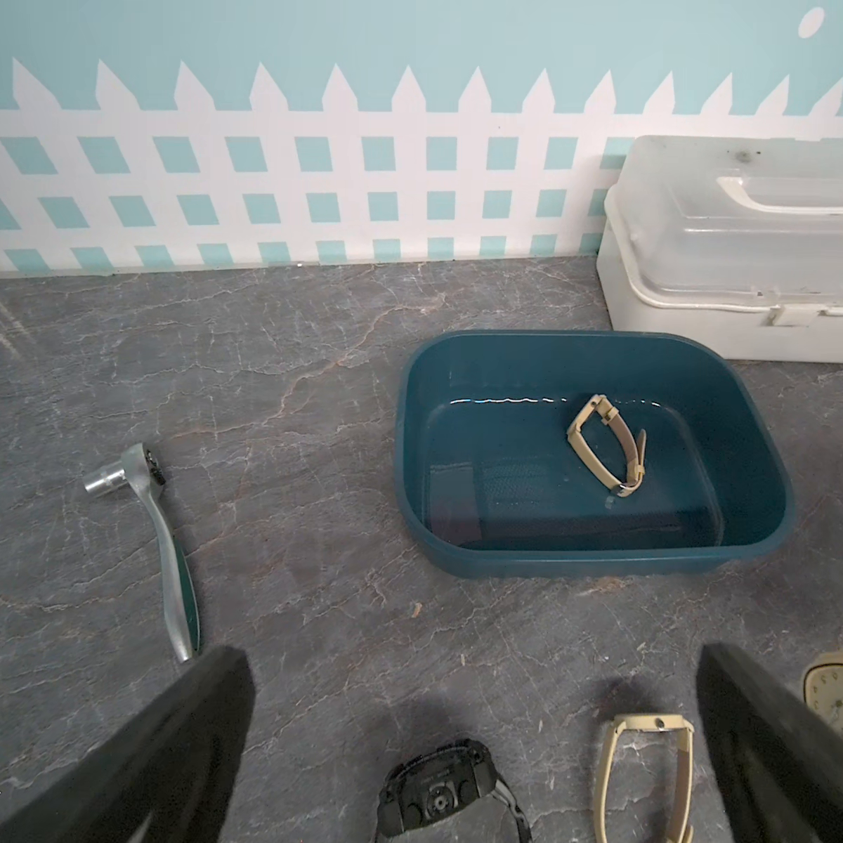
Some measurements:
[request] In the horizontal range covered by the beige square-faced watch at pixel (836,694) and the black watch at pixel (437,789), is the black watch at pixel (437,789) at the right or left end?
[reply] Left.
[request] If I tell a helper to swap the beige square-faced watch at pixel (836,694) with the black watch at pixel (437,789), in which direction would they carry the beige square-faced watch at pixel (836,694) across the image, right or left?
[reply] Left.
